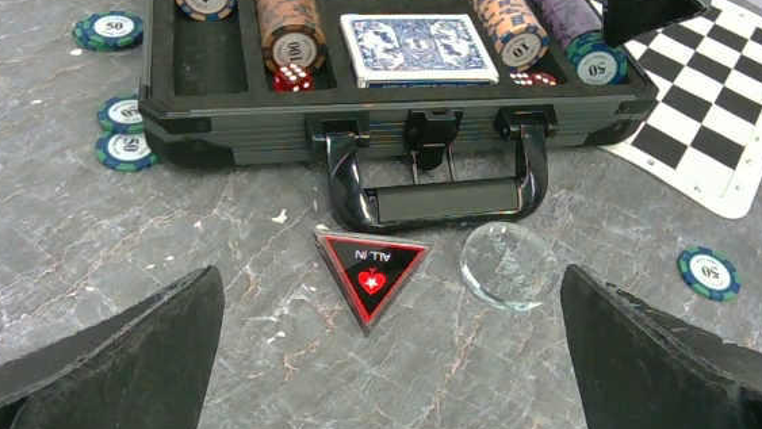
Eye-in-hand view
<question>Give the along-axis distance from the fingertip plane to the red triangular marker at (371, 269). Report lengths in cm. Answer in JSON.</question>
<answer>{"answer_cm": 9.8}</answer>
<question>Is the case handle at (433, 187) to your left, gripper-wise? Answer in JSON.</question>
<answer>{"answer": false}</answer>
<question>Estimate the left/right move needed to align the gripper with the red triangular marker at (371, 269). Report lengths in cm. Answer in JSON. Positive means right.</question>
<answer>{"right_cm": -1.3}</answer>
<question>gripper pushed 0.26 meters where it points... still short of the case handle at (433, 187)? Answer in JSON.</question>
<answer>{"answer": false}</answer>
